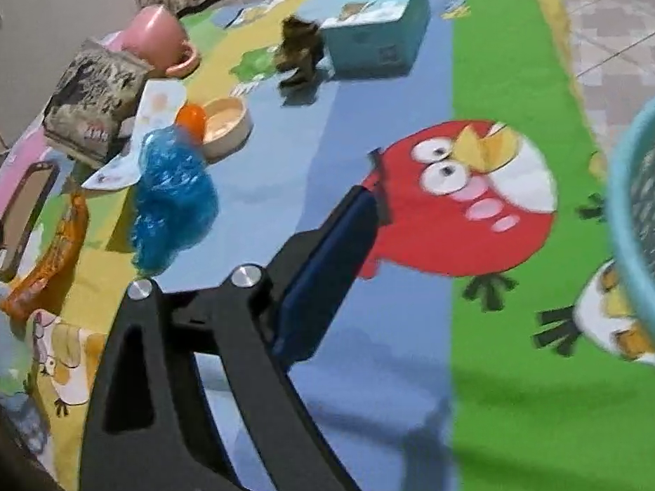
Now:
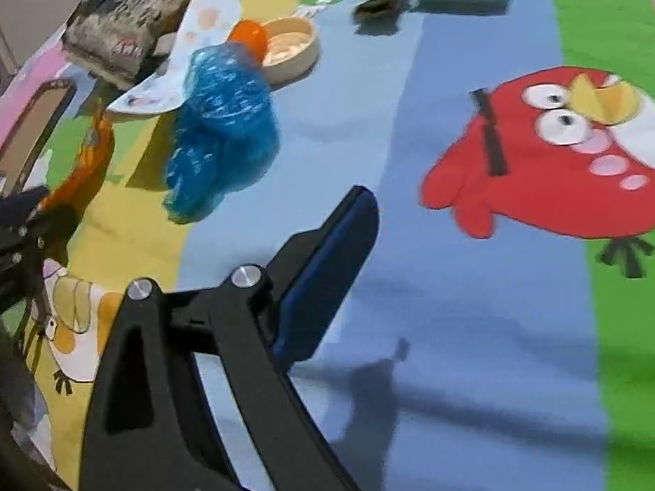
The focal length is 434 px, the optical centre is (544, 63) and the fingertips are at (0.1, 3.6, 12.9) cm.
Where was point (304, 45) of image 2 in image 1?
[237, 121]
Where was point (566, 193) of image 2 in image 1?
[442, 237]
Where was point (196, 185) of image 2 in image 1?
[153, 246]
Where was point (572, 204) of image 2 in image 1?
[446, 246]
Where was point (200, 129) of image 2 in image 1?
[153, 200]
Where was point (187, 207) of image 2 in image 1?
[148, 264]
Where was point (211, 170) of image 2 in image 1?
[164, 233]
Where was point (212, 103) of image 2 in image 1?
[159, 178]
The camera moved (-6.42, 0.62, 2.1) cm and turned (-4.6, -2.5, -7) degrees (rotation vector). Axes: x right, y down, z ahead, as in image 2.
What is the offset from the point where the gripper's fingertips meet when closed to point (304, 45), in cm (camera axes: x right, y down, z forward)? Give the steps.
In image 1: (237, 121)
Lens distortion: too large to triangulate
Estimated depth ≈ 25.2 cm
Right of the camera ≈ -15.7 cm
Down from the camera ≈ -1.1 cm
Offset = (right, down, depth) - fingertips = (-15.7, -1.1, 25.2) - (0.1, 3.6, 12.9) = (-15.8, -4.7, 12.3) cm
Between the fingers? no
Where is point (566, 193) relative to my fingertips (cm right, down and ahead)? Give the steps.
In image 1: (442, 237)
Lens distortion: too large to triangulate
Estimated depth ≈ 19.5 cm
Right of the camera ≈ 1.0 cm
Down from the camera ≈ 6.0 cm
Offset = (right, down, depth) - fingertips = (1.0, 6.0, 19.5) - (0.1, 3.6, 12.9) = (0.9, 2.4, 6.6) cm
Between the fingers? no
